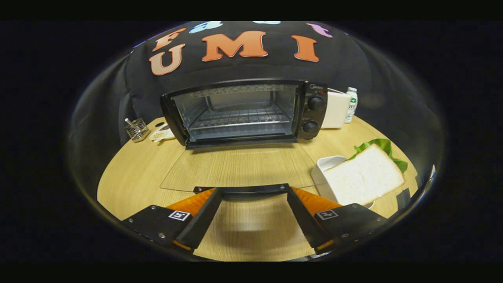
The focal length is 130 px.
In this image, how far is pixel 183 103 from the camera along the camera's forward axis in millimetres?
265

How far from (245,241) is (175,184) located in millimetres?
195

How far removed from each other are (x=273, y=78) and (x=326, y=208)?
242mm

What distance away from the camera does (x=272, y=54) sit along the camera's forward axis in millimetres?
526

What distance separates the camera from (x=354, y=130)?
0.393m

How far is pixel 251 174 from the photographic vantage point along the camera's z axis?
0.827 feet

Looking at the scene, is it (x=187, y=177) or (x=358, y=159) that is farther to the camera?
(x=187, y=177)

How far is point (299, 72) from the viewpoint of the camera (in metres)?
0.598

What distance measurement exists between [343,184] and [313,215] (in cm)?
12.8

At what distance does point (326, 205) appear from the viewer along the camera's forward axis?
0.295 ft

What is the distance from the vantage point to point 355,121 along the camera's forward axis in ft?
1.532

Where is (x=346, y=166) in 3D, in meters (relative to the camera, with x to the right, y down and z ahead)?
(0.162, 0.039, 0.184)

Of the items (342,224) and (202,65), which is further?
(202,65)

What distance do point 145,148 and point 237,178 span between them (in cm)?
40.8

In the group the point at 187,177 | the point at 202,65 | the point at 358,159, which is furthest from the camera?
the point at 202,65

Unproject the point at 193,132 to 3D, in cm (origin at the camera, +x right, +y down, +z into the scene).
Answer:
(-16.3, -4.5, 31.3)

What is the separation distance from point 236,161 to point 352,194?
247mm

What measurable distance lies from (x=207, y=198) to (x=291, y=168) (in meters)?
0.189

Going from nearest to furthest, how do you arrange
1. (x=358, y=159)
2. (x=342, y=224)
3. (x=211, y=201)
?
(x=342, y=224), (x=211, y=201), (x=358, y=159)

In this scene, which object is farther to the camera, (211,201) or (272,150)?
(272,150)

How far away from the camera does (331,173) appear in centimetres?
18.3

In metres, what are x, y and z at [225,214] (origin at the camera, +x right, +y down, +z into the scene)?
(-0.048, 0.126, 0.177)

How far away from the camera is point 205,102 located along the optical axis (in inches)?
16.70
